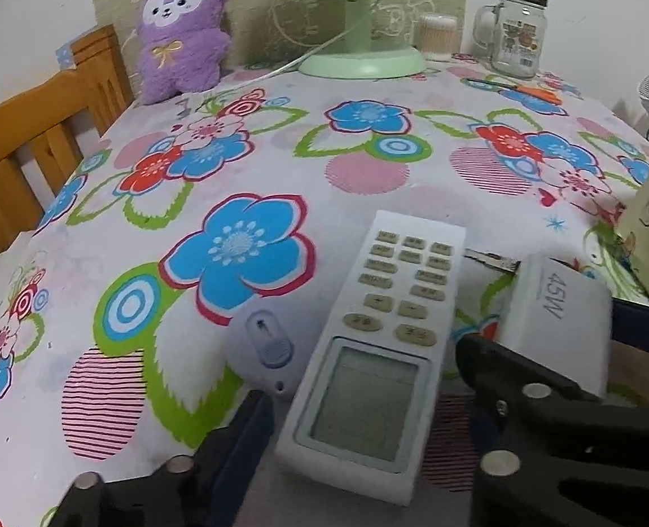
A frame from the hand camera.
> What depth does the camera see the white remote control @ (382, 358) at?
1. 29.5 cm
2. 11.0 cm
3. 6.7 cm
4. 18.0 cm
2. 11.0 cm
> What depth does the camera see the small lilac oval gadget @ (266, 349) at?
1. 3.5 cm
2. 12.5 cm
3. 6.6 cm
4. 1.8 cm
2. 12.5 cm
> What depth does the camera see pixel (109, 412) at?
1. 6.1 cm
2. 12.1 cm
2. 12.1 cm
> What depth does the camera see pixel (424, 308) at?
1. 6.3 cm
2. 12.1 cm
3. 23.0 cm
2. 12.1 cm
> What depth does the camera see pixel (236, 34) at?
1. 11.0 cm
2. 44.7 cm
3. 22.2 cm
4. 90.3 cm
2. 44.7 cm
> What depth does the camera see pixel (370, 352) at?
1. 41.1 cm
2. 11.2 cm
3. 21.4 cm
2. 11.2 cm
